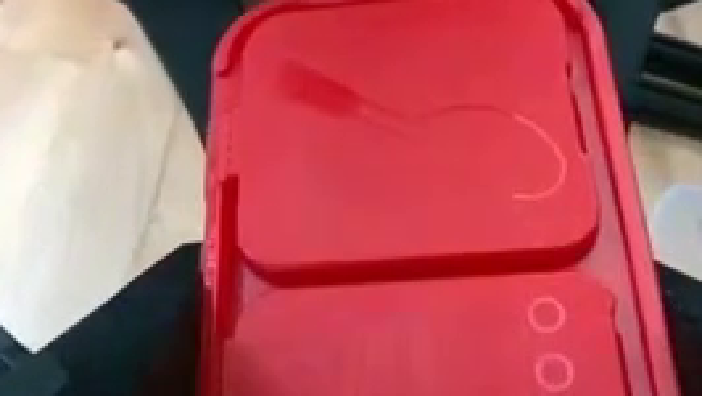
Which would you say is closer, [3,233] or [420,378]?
[420,378]

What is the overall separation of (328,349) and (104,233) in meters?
0.27

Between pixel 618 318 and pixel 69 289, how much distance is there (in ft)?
0.87

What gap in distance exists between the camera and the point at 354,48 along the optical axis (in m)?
0.10

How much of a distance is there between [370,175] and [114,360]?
0.03 metres

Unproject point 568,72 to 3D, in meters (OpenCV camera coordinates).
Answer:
(0.024, -0.014, 0.096)

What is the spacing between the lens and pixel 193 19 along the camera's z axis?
0.13 metres

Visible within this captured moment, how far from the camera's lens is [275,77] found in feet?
0.33

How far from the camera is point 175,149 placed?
37.6 centimetres

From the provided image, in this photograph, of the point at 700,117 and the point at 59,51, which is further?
the point at 700,117

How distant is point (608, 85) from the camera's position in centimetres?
9.6

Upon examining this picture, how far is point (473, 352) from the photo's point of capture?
8.5cm

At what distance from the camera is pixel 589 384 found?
8.3 centimetres

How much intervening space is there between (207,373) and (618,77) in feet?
0.24

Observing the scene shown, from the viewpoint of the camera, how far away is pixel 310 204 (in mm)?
93

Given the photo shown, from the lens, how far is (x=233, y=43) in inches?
4.12

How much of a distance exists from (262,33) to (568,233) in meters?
0.04

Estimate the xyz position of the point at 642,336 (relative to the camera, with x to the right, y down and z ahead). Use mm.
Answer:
(28, 13, 86)

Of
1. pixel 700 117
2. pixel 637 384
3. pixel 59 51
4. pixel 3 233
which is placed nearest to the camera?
pixel 637 384

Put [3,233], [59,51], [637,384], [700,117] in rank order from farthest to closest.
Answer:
1. [700,117]
2. [59,51]
3. [3,233]
4. [637,384]

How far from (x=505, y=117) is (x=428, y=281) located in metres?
0.02

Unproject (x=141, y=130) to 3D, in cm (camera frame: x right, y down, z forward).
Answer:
(-9.4, -3.0, 37.6)

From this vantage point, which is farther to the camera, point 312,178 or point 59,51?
point 59,51
